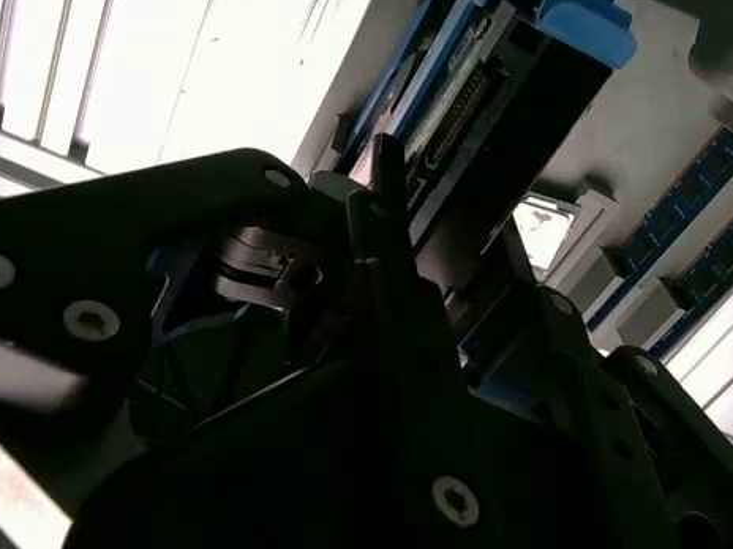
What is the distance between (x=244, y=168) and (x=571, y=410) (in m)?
0.066

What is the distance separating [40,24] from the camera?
0.261m

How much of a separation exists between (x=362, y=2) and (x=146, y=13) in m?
0.091

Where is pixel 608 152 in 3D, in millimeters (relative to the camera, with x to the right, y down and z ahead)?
(106, -54, 269)

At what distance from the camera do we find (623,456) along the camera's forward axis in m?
0.087

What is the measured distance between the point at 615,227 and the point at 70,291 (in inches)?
10.41

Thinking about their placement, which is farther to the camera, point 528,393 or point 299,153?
point 299,153

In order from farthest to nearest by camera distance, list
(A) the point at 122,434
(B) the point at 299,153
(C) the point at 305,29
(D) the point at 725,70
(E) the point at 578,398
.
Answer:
(B) the point at 299,153, (C) the point at 305,29, (D) the point at 725,70, (E) the point at 578,398, (A) the point at 122,434

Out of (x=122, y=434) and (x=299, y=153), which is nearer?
(x=122, y=434)

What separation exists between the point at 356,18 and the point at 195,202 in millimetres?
185

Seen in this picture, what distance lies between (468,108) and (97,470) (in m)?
0.088

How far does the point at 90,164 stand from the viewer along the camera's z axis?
11.64 inches

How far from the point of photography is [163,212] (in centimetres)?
8.9

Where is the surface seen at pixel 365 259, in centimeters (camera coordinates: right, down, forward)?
(0.0, -0.2, 10.0)

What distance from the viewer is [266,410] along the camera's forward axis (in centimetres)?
7.7

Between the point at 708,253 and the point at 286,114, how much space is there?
205 millimetres

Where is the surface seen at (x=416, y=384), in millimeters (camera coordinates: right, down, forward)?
(6, 14, 79)

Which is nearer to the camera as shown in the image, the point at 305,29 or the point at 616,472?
the point at 616,472

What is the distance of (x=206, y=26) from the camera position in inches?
10.14

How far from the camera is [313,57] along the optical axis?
10.33 inches

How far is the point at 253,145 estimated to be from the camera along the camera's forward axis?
0.937 feet

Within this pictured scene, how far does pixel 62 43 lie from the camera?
26.5 centimetres

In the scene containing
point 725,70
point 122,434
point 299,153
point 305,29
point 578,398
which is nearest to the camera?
point 122,434
